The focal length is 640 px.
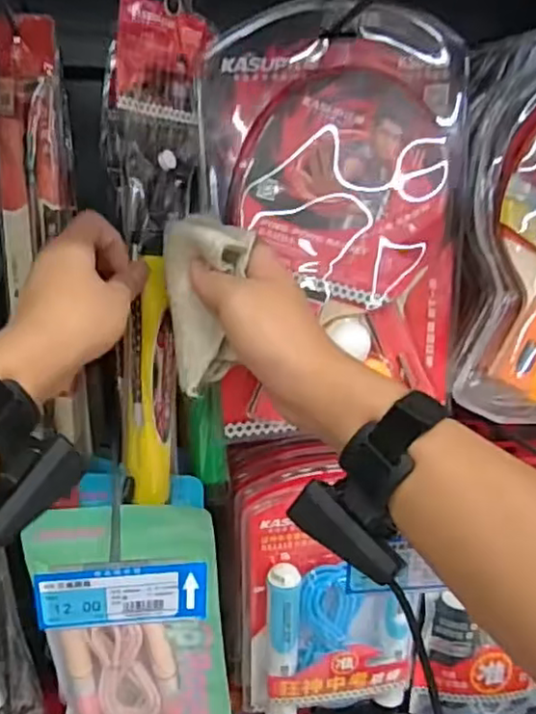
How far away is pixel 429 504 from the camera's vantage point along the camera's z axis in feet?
1.027

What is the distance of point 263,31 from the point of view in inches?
18.90

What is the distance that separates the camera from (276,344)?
360mm

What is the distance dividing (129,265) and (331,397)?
18.2 centimetres

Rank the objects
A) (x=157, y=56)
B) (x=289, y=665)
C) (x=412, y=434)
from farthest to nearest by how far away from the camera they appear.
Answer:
(x=289, y=665), (x=157, y=56), (x=412, y=434)

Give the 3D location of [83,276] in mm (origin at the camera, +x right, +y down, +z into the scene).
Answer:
(-113, -47, 392)

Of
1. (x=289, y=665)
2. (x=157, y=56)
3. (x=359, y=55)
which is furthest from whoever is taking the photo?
(x=289, y=665)

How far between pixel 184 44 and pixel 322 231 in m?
0.156

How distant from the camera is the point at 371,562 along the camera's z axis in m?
0.340

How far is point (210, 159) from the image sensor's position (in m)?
0.493

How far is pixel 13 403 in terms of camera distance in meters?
0.314

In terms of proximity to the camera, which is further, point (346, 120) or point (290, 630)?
point (290, 630)

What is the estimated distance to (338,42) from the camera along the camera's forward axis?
1.637ft

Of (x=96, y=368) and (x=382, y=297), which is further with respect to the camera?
(x=96, y=368)

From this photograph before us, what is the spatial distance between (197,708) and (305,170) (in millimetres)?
462

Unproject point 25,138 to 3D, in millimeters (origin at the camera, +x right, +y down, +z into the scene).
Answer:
(-184, -162, 498)

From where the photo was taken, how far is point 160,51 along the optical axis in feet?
1.485

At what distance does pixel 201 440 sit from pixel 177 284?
16.7 cm

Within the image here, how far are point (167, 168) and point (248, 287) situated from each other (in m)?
0.135

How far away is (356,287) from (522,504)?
24.6 cm

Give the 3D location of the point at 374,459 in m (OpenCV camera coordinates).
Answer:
(0.054, 0.053, 0.329)

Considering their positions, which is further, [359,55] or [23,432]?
[359,55]

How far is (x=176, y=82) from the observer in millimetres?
469
